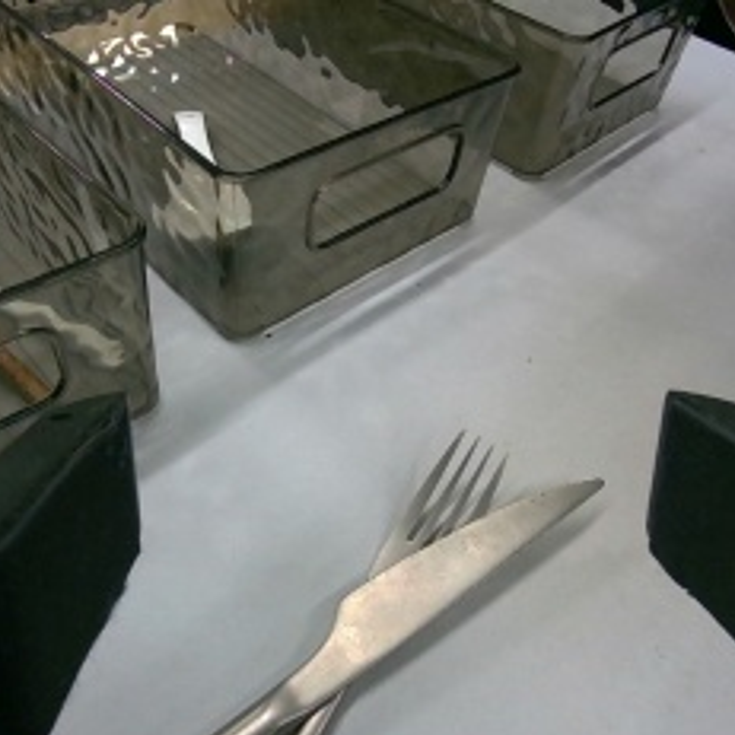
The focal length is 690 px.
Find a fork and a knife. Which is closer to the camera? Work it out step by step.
Fork: at (431, 517), depth: about 22.8 cm
Knife: at (389, 609), depth: about 19.9 cm
Comparison: 19.9 < 22.8
Answer: knife
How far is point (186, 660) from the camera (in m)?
0.193
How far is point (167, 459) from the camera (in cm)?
23.5
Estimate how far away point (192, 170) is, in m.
0.227
